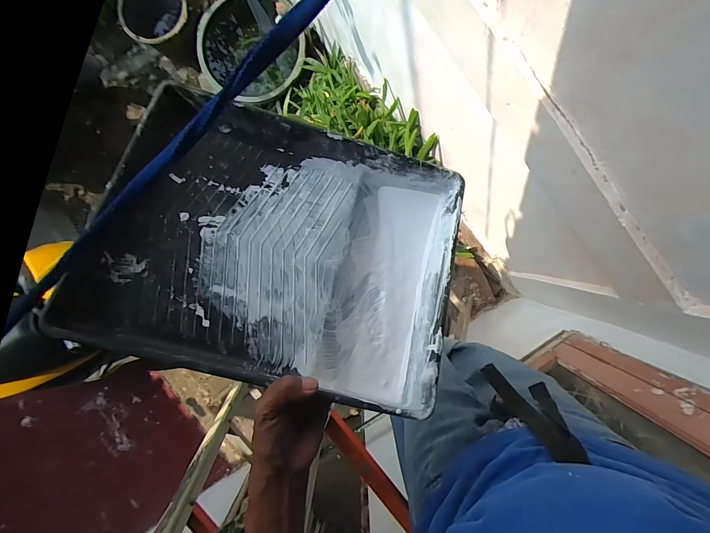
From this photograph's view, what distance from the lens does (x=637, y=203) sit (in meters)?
0.739

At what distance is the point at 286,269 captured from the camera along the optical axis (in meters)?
0.394

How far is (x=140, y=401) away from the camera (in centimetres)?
223.8

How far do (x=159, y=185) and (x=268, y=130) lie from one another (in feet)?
0.442

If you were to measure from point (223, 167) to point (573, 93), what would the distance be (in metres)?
0.686

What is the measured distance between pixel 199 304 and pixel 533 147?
850mm

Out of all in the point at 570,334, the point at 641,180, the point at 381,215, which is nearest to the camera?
the point at 381,215

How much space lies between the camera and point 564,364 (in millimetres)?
1140

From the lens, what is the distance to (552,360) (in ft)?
3.922

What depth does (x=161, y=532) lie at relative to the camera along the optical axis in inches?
23.52

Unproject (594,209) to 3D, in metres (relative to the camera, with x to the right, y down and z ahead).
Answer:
(0.556, -0.132, 0.830)

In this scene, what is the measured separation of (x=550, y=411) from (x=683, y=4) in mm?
546

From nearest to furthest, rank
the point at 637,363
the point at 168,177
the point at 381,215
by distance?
the point at 168,177
the point at 381,215
the point at 637,363

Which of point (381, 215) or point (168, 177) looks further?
point (381, 215)

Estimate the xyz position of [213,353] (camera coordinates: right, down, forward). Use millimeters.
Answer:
(-138, 85, 349)

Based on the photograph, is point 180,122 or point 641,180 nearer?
point 180,122

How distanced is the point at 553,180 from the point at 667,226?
0.266 metres

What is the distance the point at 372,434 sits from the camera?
1527mm

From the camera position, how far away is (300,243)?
407mm

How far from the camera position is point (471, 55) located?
2.819 feet

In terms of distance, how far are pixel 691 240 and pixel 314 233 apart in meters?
0.734

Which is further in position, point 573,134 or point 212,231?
point 573,134

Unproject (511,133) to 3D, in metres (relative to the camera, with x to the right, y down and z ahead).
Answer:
(0.396, -0.338, 0.906)
